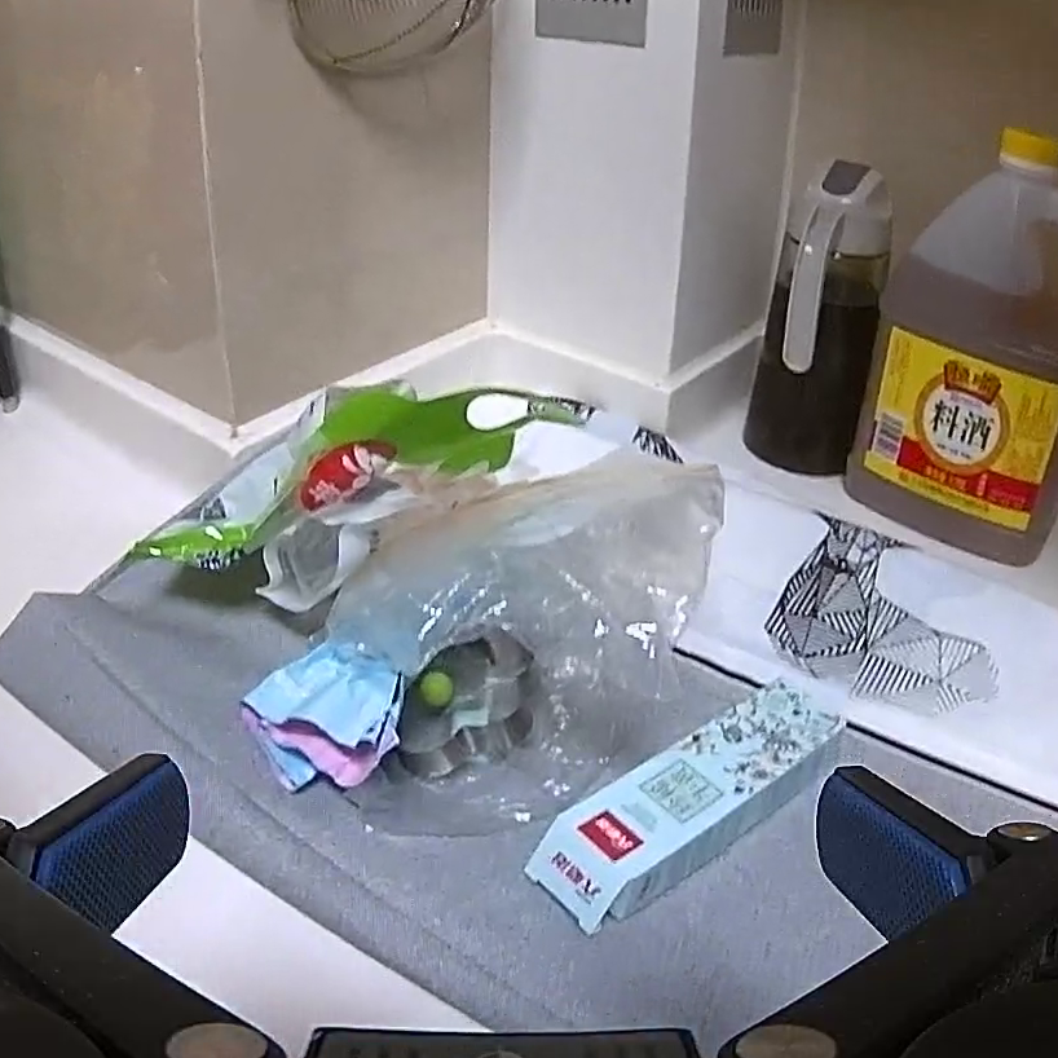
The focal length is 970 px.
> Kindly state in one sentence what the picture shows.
The picture shows a gripper facing a countertop corner on which assorted packaging, a light blue box and two containers of liquid are placed.
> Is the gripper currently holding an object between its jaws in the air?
No, the gripper is not holding any object in the air.
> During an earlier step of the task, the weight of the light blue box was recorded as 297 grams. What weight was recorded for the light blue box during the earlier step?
The recorded weight of the light blue box was 297 grams.
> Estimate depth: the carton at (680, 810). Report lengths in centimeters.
35.0 cm or so.
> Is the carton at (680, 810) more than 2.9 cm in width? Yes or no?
Yes.
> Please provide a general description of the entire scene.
The scene shows the corner of a counter where a grey cloth holds a clear plastic bag, a crumpled blue and pink wrapper, a green and white package and a light blue box. A dispenser of dark liquid and a large jug with a yellow cap stand against the wall at the right. The two blue-padded jaws of a gripper are visible at the lower left and lower right.
